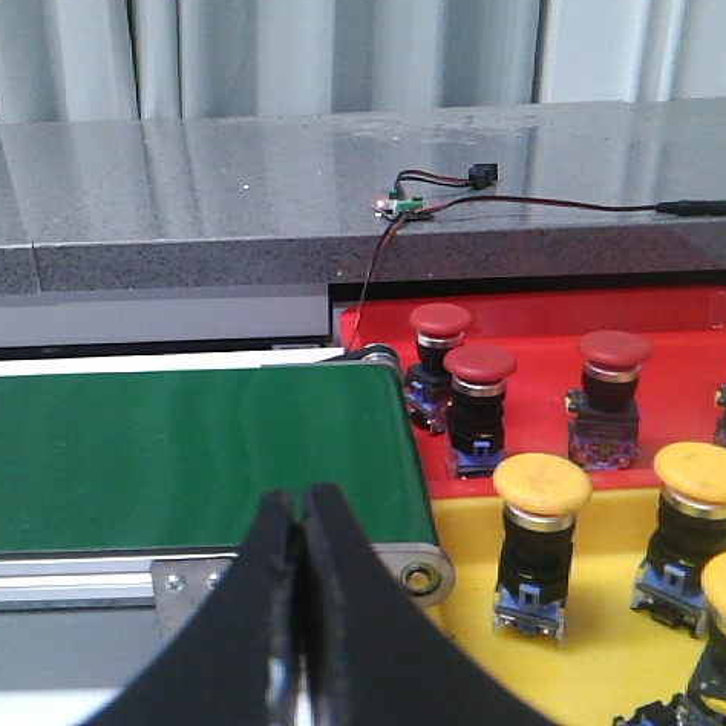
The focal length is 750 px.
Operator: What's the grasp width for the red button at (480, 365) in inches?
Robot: Maybe 1.5 inches.
